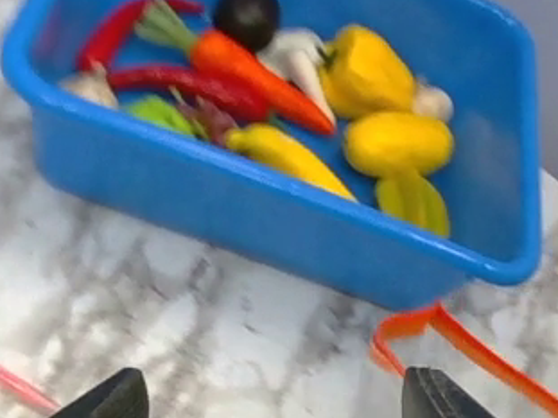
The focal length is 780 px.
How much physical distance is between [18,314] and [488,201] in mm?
373

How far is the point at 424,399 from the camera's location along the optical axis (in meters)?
0.13

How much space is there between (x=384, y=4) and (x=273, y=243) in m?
0.27

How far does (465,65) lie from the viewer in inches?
29.35

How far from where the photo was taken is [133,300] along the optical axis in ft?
1.84

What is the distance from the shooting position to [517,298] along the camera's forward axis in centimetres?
70.4

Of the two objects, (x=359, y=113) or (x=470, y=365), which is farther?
(x=359, y=113)

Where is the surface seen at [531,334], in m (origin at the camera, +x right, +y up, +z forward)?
(0.229, -0.114, 0.685)

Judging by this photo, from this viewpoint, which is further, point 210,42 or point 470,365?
point 210,42

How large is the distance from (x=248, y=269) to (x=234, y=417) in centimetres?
12.4

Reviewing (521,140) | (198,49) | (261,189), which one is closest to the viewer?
(261,189)

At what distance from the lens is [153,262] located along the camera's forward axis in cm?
58.6

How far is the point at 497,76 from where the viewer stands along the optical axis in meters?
0.71

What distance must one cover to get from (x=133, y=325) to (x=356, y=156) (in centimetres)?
24.7

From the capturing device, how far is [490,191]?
64.0cm

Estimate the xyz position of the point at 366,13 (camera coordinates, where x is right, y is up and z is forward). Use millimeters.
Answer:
(82, 178, 734)

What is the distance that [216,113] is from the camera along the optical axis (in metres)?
0.63

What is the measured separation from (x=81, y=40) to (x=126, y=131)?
184 millimetres

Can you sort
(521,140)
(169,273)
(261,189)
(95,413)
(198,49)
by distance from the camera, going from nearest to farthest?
1. (95,413)
2. (261,189)
3. (169,273)
4. (521,140)
5. (198,49)

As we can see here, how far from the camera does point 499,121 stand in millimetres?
679

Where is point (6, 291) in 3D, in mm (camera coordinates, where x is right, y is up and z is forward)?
(-185, -57, 532)

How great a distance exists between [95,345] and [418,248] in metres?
0.23

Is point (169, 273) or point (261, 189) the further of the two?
point (169, 273)
